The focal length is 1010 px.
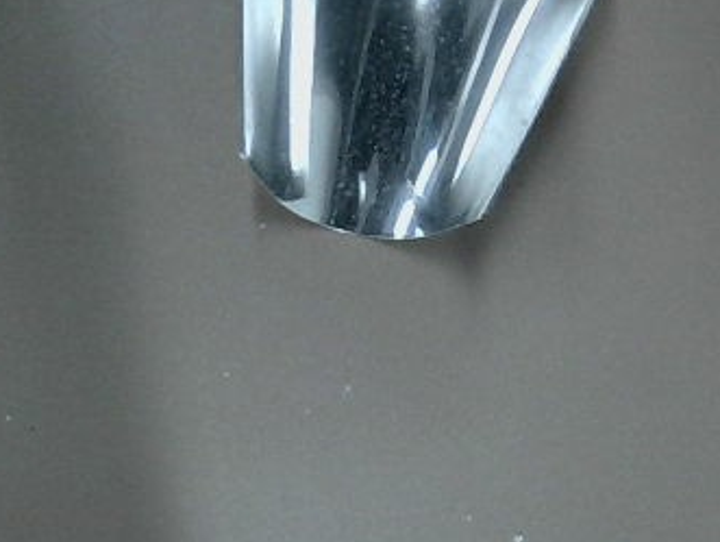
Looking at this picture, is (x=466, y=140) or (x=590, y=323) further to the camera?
(x=590, y=323)

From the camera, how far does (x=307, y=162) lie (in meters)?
0.28

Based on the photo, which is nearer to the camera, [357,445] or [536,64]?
[536,64]

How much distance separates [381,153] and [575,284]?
6.9cm

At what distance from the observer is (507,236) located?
0.960 feet

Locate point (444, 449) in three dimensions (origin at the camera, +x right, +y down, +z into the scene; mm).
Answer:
(25, 52, 294)

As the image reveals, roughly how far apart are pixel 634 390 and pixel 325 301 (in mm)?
93

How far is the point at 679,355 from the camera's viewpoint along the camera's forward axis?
296 millimetres

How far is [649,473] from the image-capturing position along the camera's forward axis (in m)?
0.30

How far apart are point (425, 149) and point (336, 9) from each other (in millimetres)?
42

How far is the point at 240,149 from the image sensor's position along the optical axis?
28.8 cm

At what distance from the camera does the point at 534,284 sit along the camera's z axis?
0.962ft

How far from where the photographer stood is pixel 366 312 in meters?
0.29

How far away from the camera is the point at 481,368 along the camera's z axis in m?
0.29

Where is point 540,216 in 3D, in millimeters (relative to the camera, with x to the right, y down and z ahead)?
(51, -15, 293)

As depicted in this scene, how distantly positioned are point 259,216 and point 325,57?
0.05 m

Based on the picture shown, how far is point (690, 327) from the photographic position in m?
0.30

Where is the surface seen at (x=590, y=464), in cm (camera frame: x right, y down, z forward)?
(6.7, 5.7, 29.6)

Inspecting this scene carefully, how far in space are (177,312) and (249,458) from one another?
4.8 centimetres

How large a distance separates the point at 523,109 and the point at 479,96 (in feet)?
0.04

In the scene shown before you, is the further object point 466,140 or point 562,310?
point 562,310
